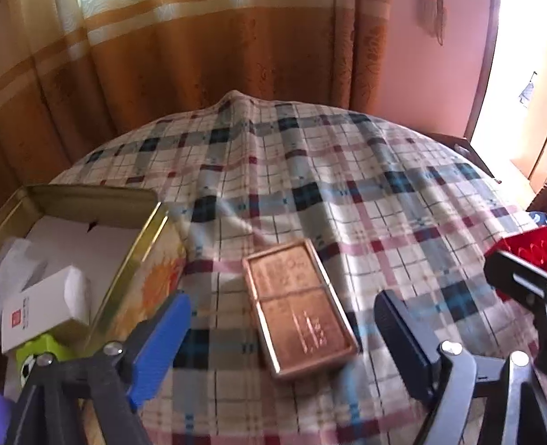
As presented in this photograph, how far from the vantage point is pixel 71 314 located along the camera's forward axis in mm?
108

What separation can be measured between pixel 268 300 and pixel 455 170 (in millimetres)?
204

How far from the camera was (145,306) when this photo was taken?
12.4 cm

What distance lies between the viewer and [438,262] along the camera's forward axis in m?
0.153

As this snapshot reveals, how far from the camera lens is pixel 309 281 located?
0.137 m

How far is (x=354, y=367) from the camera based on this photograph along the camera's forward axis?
0.388ft

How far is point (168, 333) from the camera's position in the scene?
90 millimetres

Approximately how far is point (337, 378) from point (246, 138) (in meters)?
0.221

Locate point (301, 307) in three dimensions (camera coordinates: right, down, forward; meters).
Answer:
(0.014, 0.042, 0.128)

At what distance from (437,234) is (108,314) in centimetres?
20.4

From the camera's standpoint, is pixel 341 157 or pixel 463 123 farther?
pixel 463 123

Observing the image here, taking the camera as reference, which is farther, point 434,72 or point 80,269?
point 434,72

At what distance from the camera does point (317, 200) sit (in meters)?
0.195

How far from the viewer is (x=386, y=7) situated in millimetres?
355

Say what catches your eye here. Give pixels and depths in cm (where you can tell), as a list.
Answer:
- white box [48, 311]
- green football block [38, 349]
- red brick [530, 248]
- plaid tablecloth [289, 166]: 22.5 cm
- flat copper-coloured case [298, 308]: 12.8 cm
- gold tin [131, 254]: 11.2 cm

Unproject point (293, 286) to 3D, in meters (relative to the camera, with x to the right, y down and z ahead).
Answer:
(0.010, 0.033, 0.137)

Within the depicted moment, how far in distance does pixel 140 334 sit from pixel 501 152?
131.5 centimetres

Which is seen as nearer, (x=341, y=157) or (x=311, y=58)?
(x=341, y=157)
